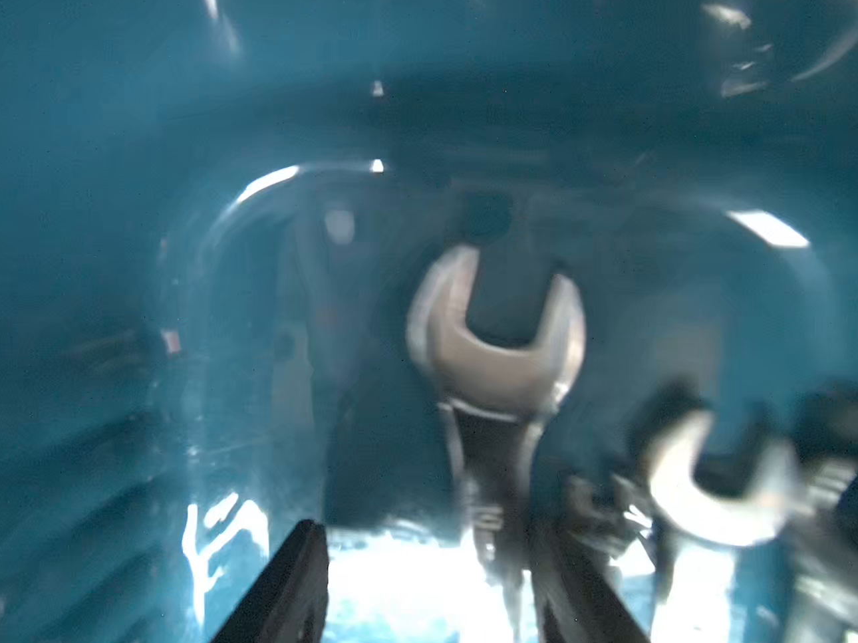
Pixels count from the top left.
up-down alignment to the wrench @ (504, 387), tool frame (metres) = up: 0.03
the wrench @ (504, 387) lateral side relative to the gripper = right
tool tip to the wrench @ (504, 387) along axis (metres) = 0.01
